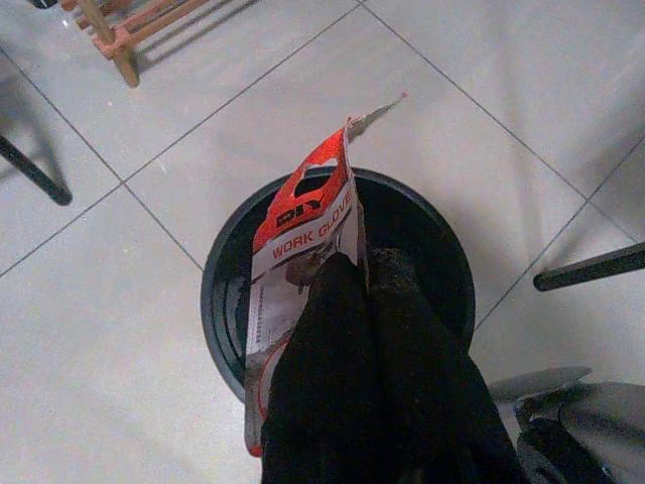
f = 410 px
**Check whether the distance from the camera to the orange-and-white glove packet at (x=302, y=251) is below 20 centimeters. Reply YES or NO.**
YES.

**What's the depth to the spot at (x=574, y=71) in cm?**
76.1 centimeters.

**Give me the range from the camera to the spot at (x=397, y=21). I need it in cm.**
75.0 centimeters.

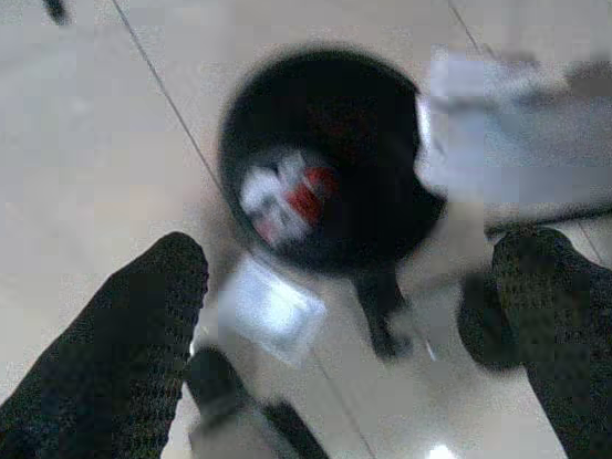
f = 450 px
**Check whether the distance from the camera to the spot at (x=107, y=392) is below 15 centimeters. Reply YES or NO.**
YES.

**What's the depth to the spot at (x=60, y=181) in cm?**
61.5 centimeters.

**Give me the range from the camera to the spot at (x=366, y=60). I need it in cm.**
46.9 centimeters.

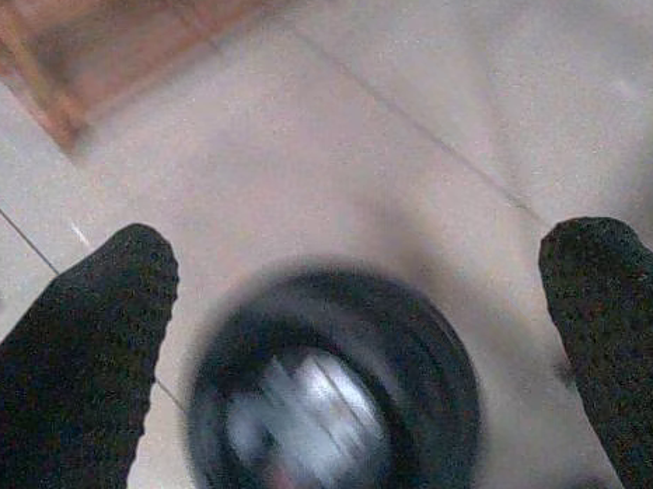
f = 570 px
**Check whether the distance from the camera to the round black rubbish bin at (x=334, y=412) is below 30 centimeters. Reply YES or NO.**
NO.

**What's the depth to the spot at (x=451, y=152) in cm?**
88.6 centimeters.

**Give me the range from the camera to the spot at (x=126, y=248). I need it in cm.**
9.0 centimeters.

